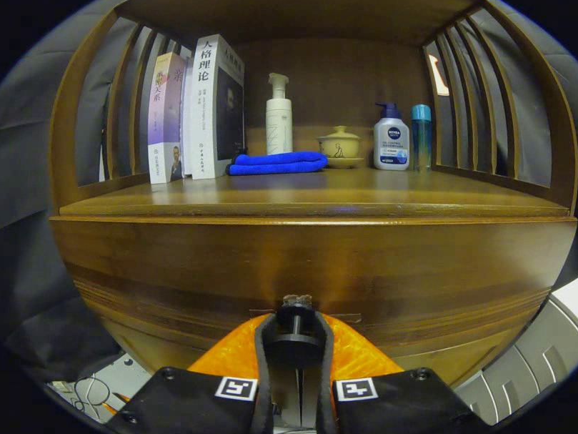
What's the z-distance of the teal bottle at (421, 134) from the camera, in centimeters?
33.4cm

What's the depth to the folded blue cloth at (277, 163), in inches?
12.2in

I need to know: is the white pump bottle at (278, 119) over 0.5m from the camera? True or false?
false

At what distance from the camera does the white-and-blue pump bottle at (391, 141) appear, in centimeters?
34.2cm

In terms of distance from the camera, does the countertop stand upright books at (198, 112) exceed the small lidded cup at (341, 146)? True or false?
false

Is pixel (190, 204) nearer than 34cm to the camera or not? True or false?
true

